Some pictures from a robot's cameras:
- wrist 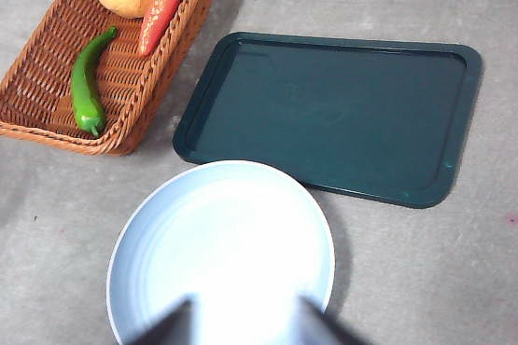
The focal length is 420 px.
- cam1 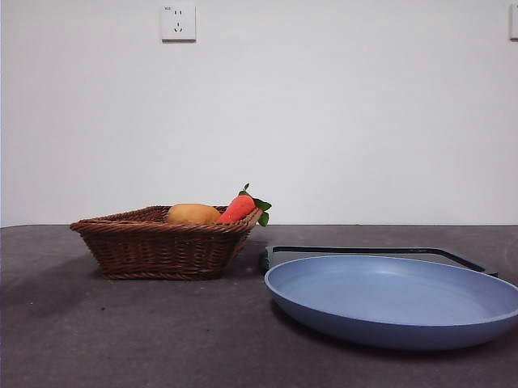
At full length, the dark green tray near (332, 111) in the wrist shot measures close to 27.0 centimetres.
